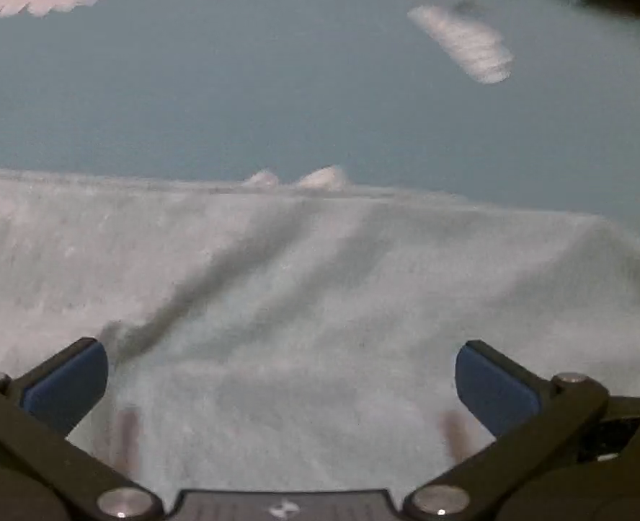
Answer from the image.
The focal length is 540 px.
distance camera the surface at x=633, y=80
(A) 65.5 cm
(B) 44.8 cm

(B) 44.8 cm

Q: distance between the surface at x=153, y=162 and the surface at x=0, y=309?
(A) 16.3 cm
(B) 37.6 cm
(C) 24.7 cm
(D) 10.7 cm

(D) 10.7 cm

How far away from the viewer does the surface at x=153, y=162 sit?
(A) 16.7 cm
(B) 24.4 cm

(B) 24.4 cm

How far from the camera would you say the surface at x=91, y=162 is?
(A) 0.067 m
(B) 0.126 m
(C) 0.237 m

(C) 0.237 m

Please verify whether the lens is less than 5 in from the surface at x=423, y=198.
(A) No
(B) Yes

(A) No

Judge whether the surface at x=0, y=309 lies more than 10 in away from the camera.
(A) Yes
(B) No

(B) No

